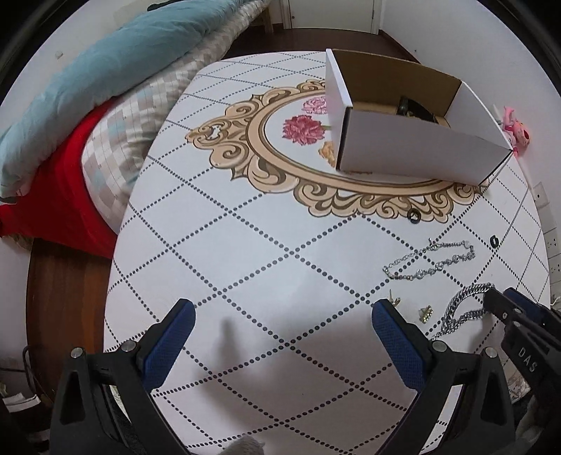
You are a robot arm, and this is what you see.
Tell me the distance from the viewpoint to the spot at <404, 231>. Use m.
around 0.157m
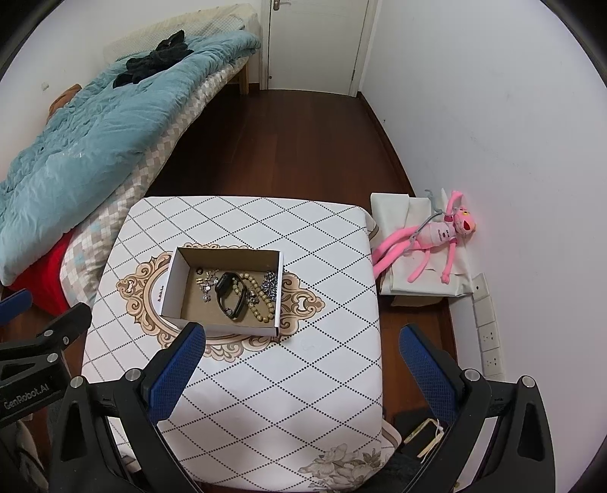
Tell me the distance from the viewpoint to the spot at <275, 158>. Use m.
around 1.238m
